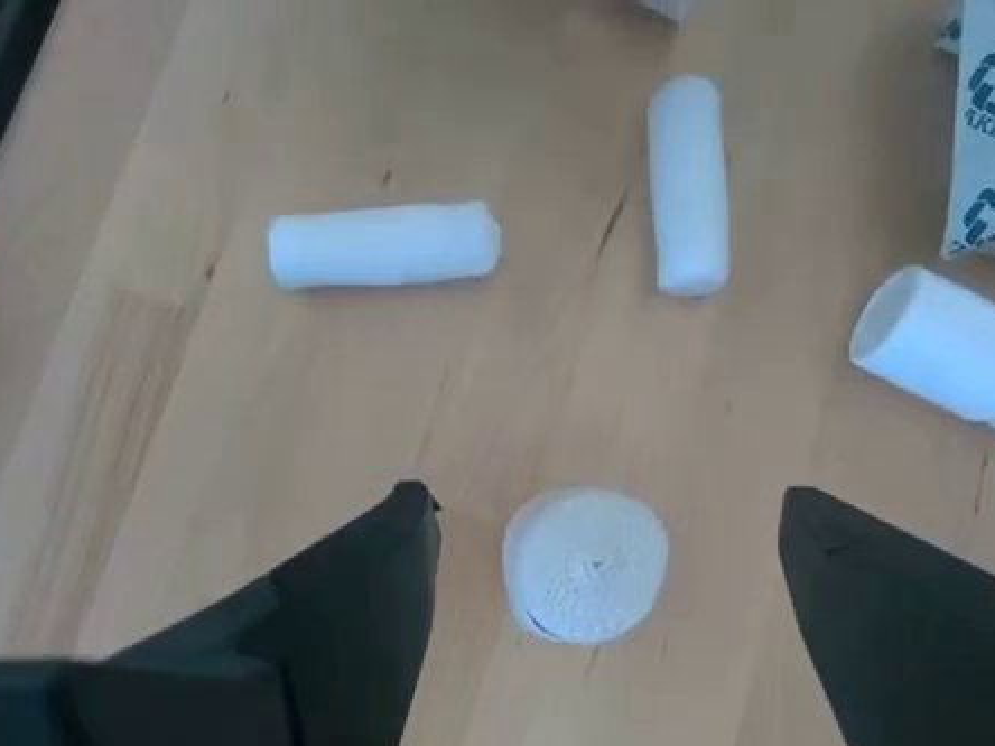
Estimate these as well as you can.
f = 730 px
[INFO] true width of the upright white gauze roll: 1.9 in.
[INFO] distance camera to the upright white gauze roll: 8.4 in.
